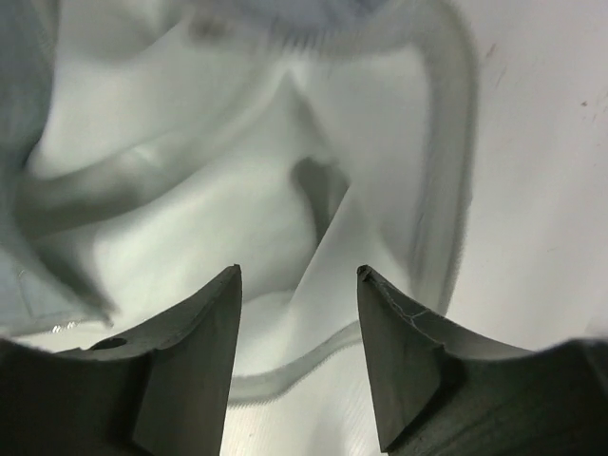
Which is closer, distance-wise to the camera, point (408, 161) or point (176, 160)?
point (176, 160)

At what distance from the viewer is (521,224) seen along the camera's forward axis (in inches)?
13.31

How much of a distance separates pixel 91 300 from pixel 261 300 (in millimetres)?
125

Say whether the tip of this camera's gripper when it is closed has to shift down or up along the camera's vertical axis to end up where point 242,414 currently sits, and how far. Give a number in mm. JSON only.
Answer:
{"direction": "down", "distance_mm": 175}

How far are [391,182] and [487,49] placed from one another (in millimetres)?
127

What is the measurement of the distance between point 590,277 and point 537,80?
0.658ft

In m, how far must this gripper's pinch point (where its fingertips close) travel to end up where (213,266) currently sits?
0.135

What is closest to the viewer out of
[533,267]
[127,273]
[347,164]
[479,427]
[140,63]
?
[479,427]

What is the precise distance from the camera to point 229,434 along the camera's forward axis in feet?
1.276

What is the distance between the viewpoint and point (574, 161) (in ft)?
1.062

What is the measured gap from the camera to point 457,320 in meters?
0.363

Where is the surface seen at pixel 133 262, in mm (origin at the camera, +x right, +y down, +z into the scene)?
(-118, 23, 256)

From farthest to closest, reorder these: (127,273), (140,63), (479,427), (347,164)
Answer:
(347,164)
(127,273)
(140,63)
(479,427)

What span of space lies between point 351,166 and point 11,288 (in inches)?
11.11

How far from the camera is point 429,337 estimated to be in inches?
3.06

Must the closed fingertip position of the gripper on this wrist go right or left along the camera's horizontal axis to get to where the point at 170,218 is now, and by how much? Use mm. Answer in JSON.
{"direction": "left", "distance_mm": 88}

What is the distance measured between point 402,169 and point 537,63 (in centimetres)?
13.6

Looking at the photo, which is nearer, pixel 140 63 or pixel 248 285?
pixel 140 63

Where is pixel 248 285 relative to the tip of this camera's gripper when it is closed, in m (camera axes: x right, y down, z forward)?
(-0.040, 0.025, 0.128)

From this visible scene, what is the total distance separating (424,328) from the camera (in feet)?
0.278

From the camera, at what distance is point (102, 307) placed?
0.899 ft

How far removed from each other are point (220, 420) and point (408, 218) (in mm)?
248

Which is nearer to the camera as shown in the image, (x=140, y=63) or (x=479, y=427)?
(x=479, y=427)

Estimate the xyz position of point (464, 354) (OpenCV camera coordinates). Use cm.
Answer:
(2.7, 2.2, 6.3)

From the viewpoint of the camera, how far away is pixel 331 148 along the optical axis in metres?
0.291

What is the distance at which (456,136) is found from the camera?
310mm

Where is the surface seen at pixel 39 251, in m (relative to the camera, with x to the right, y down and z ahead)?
(-0.191, 0.016, 0.266)
